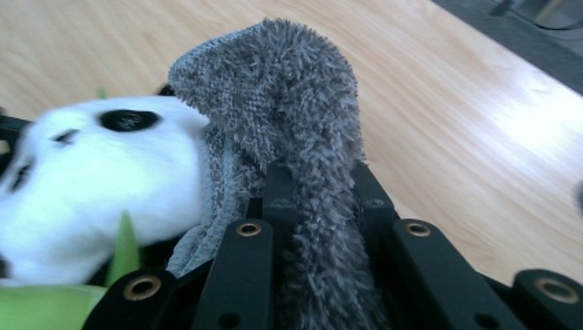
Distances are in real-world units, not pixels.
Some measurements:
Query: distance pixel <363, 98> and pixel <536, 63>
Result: 124.5 centimeters
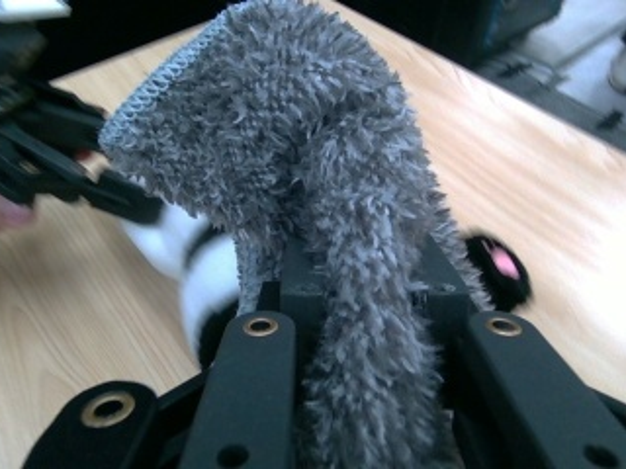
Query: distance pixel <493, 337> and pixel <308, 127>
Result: 5.8 centimeters
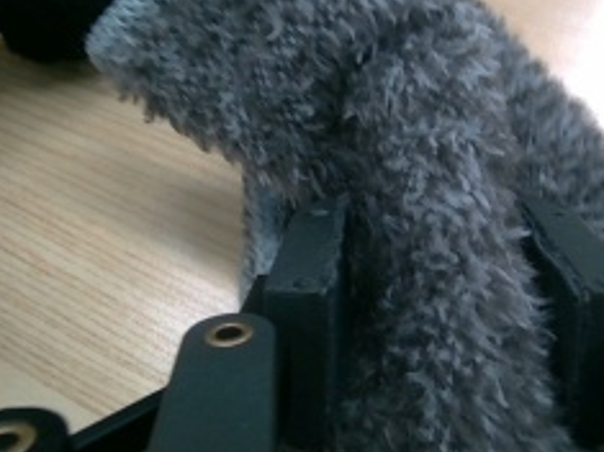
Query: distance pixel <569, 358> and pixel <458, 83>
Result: 4.8 centimeters
